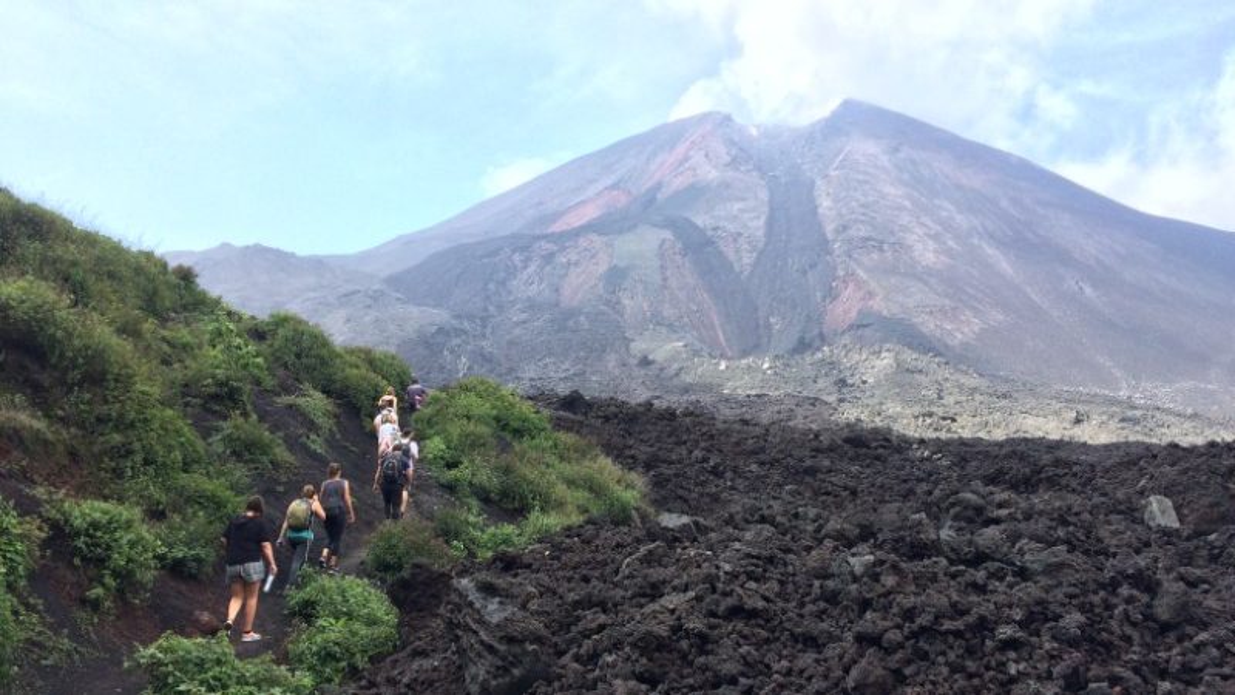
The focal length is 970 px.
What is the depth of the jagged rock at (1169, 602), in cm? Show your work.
Edges: (1171, 579), (1171, 624)
Real size ≈ 33.1 cm
Size in the image = 624 - 579 = 45 px
Depth = focal length × real size / size in the image = 970 × 33.1 / 45 = 713.5 cm
